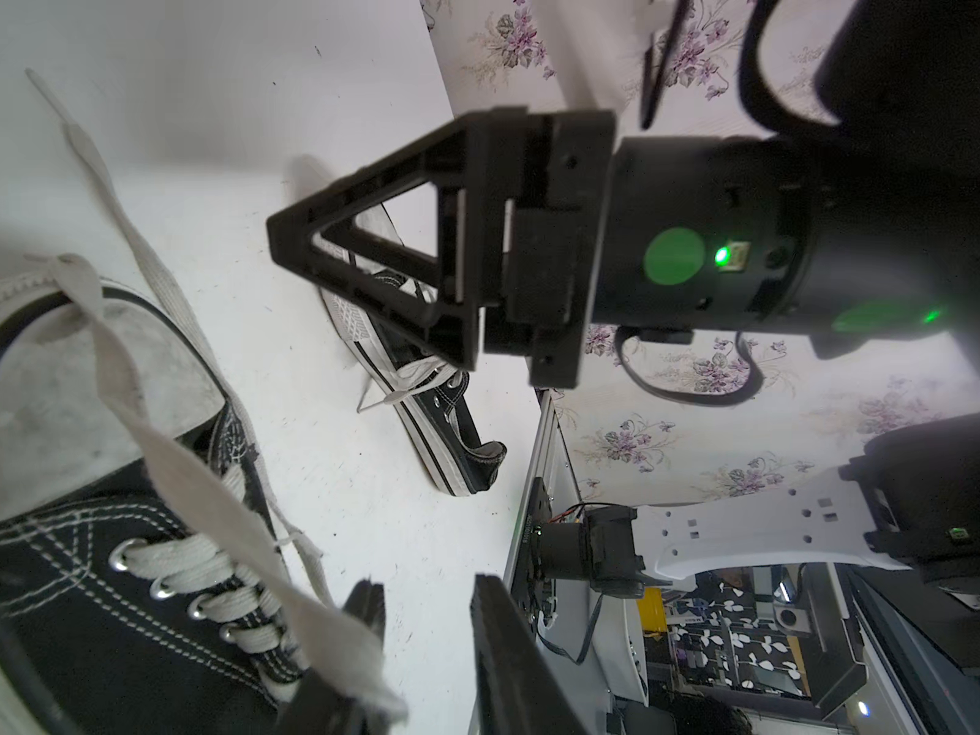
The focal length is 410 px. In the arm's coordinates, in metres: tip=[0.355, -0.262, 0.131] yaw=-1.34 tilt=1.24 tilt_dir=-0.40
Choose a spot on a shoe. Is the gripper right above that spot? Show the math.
Shoe: at (424, 386)
Spot straight below the gripper: (210, 584)
Error right in the image ≈ 0.138 m
Error up in the image ≈ 0.107 m
Image right, in the arm's axes = (cos(yaw), sin(yaw)) = (cos(-1.34), sin(-1.34)) = (0.229, -0.973)
Image up, in the arm's axes = (-sin(yaw), cos(yaw)) = (0.973, 0.229)
Move = error right × image right + error up × image up = 0.138 × (0.229, -0.973) + 0.107 × (0.973, 0.229) = (0.136, -0.110) m
Target = tip + move = (0.355, -0.262) + (0.136, -0.110) = (0.491, -0.372) m
Length of the move = √(0.136² + (-0.110)²) = 0.175 m
Lined up (within 0.02 m)? 0.175 ≥ 0.02, so no
